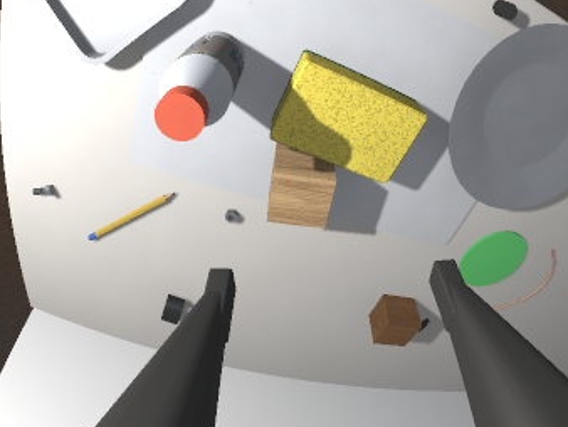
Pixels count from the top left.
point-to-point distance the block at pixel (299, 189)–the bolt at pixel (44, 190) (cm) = 29.2
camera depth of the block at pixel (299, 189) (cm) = 32.4
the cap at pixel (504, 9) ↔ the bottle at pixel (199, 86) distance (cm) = 25.1
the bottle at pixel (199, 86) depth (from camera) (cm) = 21.7
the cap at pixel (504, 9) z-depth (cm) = 25.2
